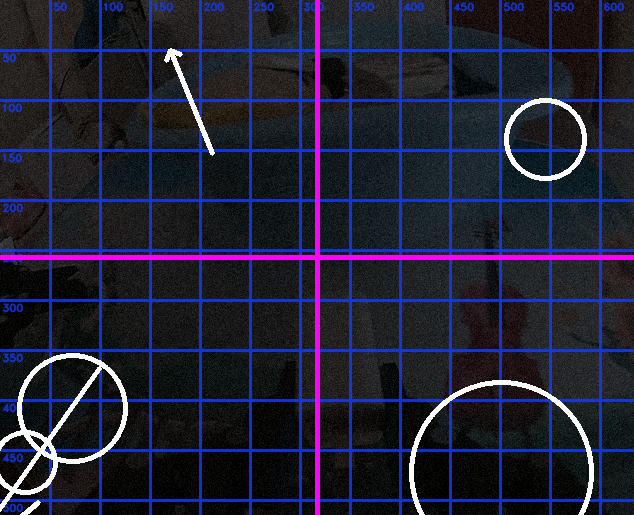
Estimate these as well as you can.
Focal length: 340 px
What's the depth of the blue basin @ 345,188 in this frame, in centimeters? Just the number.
12.4
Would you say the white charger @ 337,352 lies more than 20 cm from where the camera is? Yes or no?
No
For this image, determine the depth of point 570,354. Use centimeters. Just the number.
11.6
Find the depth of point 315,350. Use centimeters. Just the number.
9.8
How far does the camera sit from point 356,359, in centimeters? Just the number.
9.3
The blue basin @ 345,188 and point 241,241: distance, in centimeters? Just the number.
10.1
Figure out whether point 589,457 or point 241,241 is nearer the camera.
point 589,457
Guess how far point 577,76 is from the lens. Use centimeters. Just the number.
119.3
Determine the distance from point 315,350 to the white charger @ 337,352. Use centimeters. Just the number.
0.7
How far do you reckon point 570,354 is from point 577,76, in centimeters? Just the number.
194.5
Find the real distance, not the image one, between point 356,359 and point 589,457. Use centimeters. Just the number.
10.8
